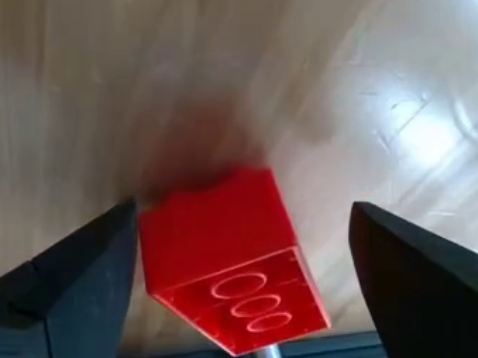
distance from fingertips to the red block at <229, 276>?
Answer:
1.5 centimetres.
